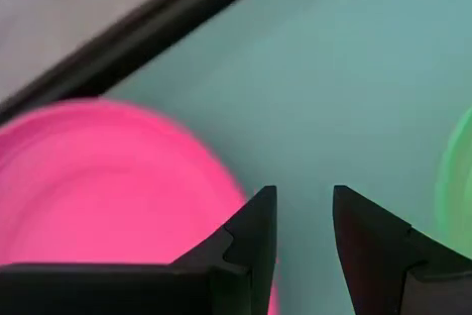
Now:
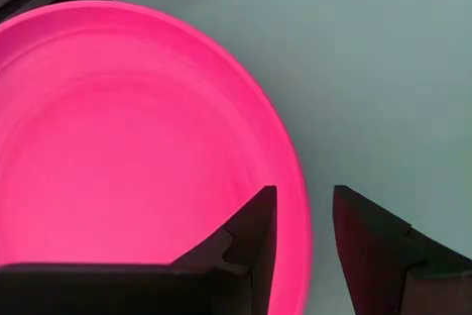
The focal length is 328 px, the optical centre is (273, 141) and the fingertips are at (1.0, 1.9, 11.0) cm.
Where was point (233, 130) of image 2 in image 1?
[211, 202]
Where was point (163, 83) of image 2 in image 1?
[151, 163]
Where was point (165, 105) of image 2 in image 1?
[152, 182]
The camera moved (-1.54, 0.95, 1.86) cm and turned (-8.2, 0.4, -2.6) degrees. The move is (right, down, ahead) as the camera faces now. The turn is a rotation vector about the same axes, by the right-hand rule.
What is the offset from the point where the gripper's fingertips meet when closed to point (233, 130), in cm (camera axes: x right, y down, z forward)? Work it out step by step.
In image 1: (211, 202)
Lens distortion: small
With the camera's turn undone = (211, 202) rotated by (8.2, -0.4, 2.6) degrees = (208, 152)
Shift in x = 208 - 233 = -25 px
Pixels from centre = 208 - 273 = -65 px
Depth = (focal length × move right - pixels from centre × move ahead) / shift = (328 × (-1.54) - (-65) × 1.86) / (-25) = (-505.12 - (-120.9)) / (-25) = -384.22 / (-25) = 15.4 cm
Right of the camera = (x - centre x) × depth / focal length = (233 - 273) × 15.4 / 328 = -1.9 cm
Down from the camera = (y - centre y) × depth / focal length = (130 - 141) × 15.4 / 328 = -0.5 cm
Offset = (right, down, depth) - fingertips = (-1.9, -0.5, 15.4) - (1.0, 1.9, 11.0) = (-2.9, -2.4, 4.4) cm
Between the fingers? no
